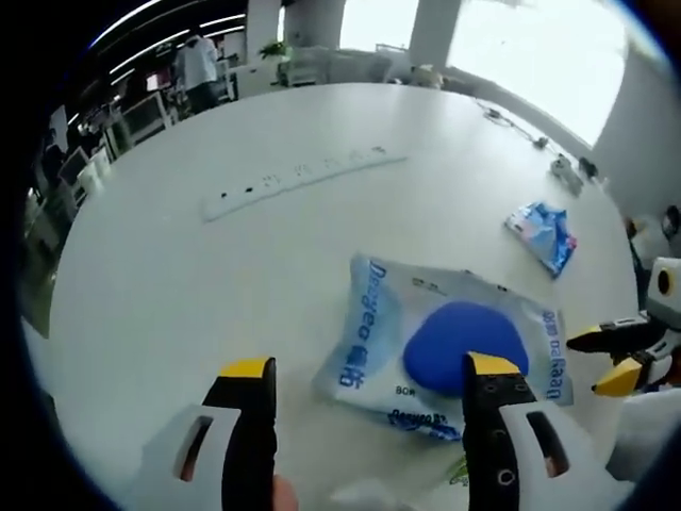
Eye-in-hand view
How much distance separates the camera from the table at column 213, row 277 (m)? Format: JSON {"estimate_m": 0.167}
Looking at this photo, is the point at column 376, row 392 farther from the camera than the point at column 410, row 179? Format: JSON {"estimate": false}
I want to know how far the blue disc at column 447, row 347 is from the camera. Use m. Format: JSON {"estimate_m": 0.144}
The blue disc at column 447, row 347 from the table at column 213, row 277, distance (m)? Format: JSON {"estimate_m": 0.199}
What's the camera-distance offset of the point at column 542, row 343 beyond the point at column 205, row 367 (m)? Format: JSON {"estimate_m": 0.027}
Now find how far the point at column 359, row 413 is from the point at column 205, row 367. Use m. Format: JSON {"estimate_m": 0.116}
